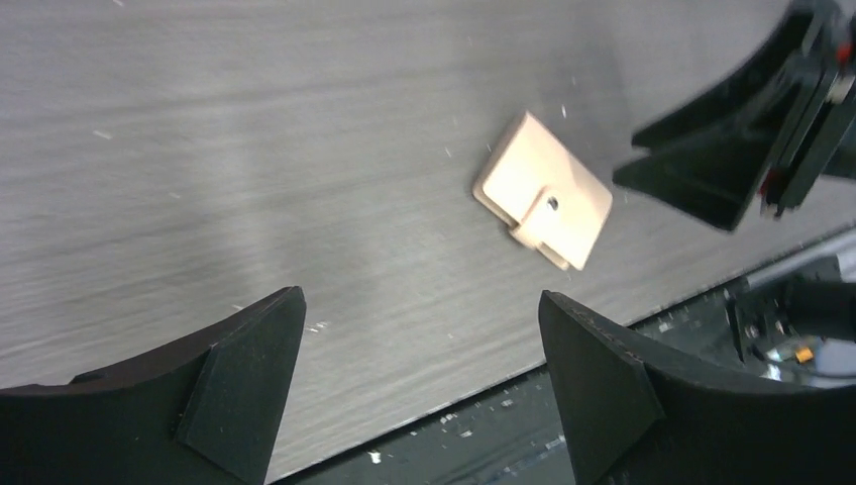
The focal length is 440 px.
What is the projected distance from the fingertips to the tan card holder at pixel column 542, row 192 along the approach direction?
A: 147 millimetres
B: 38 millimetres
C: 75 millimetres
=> A
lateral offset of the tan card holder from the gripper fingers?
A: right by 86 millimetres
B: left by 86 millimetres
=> A
